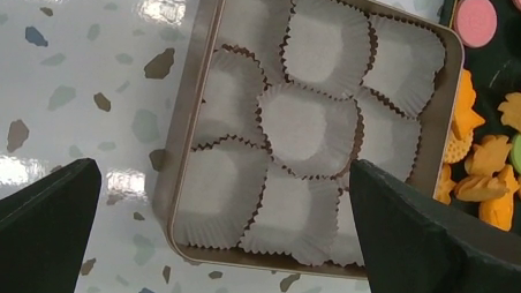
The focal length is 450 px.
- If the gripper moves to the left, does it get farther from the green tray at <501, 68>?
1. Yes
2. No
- 1. Yes
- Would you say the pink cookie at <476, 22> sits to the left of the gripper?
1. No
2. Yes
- 1. No
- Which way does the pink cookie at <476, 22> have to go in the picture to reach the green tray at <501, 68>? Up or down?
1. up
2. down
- 2. down
